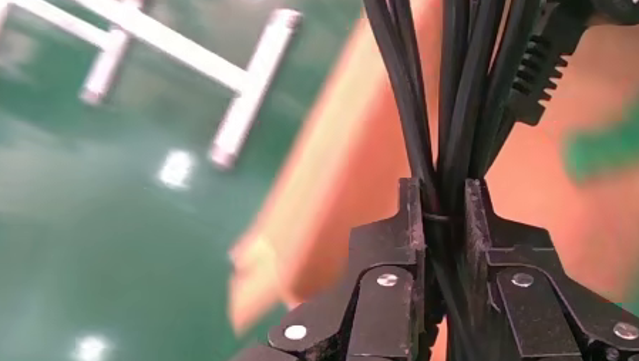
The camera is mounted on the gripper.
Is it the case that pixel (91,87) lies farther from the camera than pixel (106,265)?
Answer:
Yes.
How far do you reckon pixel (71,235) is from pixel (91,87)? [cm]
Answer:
~17.2 centimetres.
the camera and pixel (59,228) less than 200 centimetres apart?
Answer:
Yes.
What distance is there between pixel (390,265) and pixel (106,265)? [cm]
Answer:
~53.2 centimetres.
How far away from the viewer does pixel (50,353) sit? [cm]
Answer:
~62.9 centimetres.
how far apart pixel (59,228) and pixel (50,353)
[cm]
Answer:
~13.0 centimetres.
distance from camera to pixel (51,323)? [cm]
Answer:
~64.2 centimetres.
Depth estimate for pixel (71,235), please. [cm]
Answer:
~66.5 centimetres.
